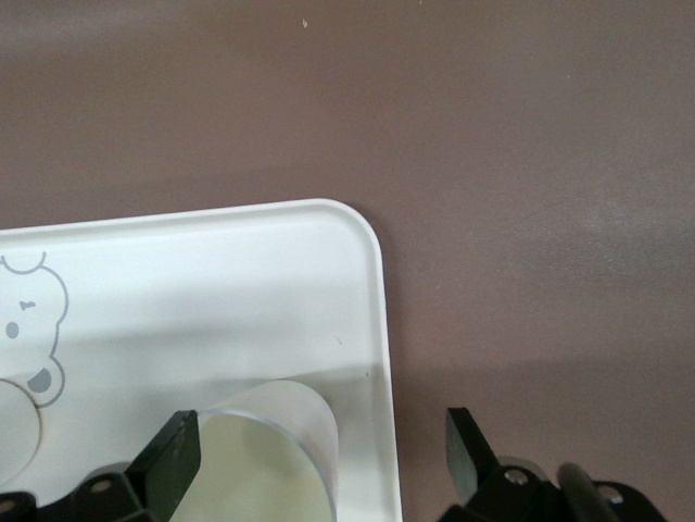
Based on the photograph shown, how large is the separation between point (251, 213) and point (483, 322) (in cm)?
13.5

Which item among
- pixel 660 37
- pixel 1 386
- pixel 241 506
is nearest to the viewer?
pixel 241 506

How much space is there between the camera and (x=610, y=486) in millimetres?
96

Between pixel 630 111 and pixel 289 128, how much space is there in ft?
0.582

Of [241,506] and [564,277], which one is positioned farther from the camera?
[564,277]

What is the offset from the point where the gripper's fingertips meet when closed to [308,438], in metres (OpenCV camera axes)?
(-0.006, 0.010, 0.003)

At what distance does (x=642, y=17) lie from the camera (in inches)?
8.38

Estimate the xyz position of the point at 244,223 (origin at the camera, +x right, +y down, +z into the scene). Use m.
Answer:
(-0.058, -0.021, 0.230)

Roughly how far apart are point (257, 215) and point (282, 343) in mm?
70

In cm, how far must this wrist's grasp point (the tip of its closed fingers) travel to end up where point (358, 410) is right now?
6.1

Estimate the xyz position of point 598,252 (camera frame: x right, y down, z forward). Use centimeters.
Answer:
(12.7, -0.5, 21.2)

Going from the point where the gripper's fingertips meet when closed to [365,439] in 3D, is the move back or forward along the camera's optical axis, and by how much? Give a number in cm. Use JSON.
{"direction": "forward", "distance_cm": 5.6}

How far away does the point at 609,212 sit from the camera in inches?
8.36

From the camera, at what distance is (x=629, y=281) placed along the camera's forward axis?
0.211 metres

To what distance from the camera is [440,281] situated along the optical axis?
0.723ft

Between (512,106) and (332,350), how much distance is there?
159 millimetres

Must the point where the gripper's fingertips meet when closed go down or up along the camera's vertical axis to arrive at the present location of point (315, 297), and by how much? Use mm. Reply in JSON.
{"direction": "up", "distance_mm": 41}

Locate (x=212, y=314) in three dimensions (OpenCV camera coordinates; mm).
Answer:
(-76, 29, 231)

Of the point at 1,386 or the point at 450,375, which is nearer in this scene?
the point at 450,375

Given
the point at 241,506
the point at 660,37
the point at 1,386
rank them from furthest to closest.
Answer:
the point at 1,386 > the point at 660,37 > the point at 241,506

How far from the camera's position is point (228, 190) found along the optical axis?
0.233 m

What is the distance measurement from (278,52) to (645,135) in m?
0.198

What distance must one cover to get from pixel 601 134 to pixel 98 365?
0.989 feet

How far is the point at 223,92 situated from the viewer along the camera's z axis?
0.771 ft

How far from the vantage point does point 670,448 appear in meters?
0.207

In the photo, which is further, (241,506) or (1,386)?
(1,386)

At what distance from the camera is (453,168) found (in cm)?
22.1
